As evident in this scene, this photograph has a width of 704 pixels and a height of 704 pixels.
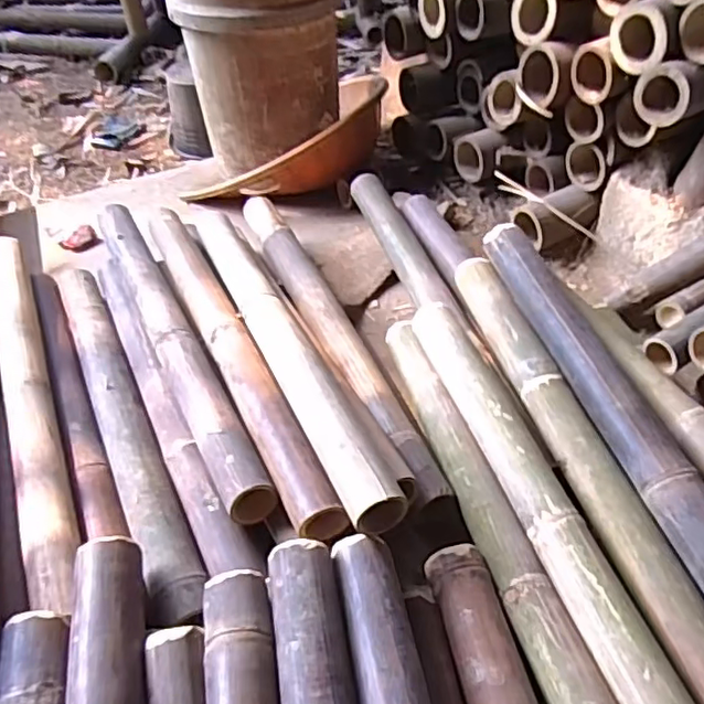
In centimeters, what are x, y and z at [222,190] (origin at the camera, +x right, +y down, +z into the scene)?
(-23.7, -29.5, 125.6)

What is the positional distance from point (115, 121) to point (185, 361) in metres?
1.529

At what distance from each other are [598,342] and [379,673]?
1.462 ft

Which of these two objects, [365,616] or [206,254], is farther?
[206,254]

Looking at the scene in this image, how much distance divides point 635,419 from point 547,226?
0.464 m

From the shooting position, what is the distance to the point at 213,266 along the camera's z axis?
3.200 feet

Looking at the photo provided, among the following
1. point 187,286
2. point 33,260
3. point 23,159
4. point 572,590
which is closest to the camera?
point 572,590

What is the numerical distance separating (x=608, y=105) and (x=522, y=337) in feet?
1.339

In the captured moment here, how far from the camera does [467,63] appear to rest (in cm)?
119.6

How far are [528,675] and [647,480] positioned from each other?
0.227 m

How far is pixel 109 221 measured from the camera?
1.061 m

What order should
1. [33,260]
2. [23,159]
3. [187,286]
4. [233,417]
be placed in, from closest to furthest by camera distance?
[233,417], [187,286], [33,260], [23,159]

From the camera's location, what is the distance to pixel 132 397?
83.3 centimetres

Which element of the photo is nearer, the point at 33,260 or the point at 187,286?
the point at 187,286

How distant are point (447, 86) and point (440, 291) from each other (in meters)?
0.510

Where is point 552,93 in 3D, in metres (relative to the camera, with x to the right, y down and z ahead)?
(0.297, -0.379, 0.987)

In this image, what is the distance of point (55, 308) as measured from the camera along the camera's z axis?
3.263 feet

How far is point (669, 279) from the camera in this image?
892mm

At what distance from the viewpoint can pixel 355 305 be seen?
1.021 metres

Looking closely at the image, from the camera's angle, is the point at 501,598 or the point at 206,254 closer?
the point at 501,598

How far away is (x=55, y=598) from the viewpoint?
0.601m

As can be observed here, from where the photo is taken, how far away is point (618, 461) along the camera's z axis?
668 millimetres

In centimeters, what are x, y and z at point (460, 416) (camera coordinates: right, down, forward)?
(12.8, 7.7, 76.0)
